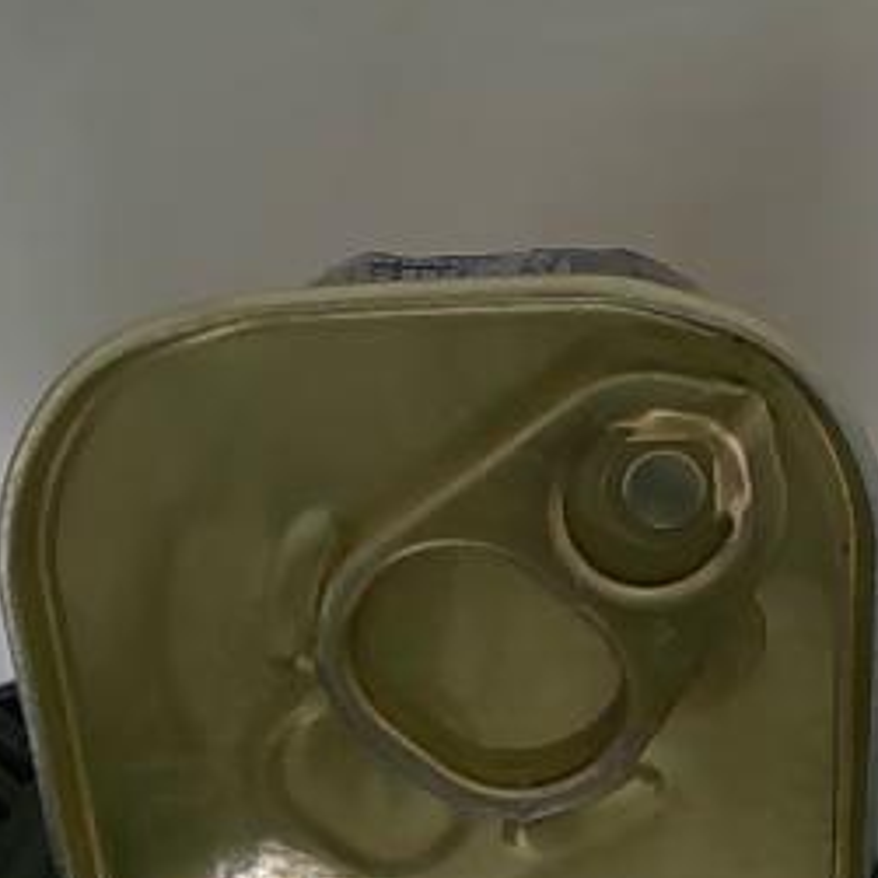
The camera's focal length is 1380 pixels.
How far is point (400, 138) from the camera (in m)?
0.156
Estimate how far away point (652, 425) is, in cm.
8.2
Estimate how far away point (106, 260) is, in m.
0.159
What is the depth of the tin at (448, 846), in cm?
8.8
